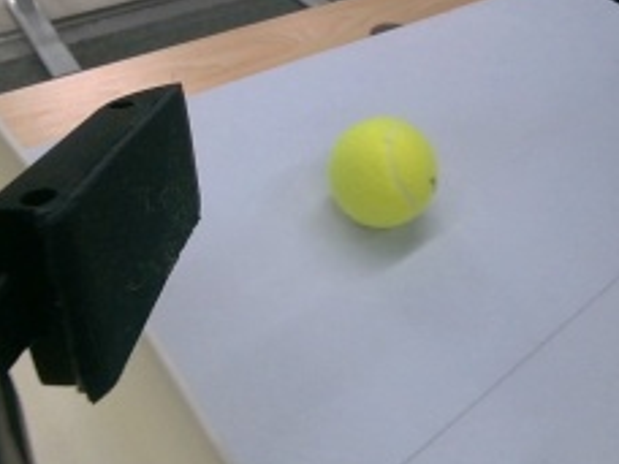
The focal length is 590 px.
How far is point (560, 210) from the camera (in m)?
0.40
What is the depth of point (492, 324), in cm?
32.1
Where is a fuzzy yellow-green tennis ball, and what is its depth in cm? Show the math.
Position in the image: (381, 161)
Edge pixels: (382, 118), (382, 226)
Span in the image = 226 − 118 = 108 px
Actual span ≈ 6.3 cm
Distance from the camera = focal length × actual span / span in the image = 590 × 6.3 / 108 = 34.4 cm
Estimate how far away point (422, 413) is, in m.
0.28
